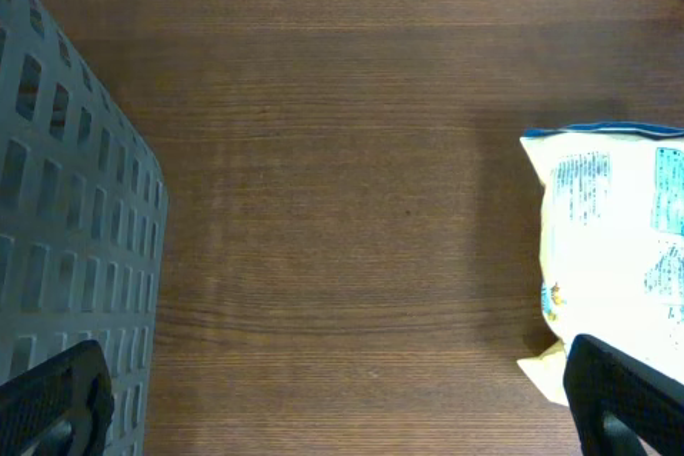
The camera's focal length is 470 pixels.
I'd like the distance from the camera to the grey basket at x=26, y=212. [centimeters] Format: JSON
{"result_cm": 17.5}
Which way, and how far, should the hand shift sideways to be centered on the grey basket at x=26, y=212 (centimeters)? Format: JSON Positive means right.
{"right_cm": -11.8}
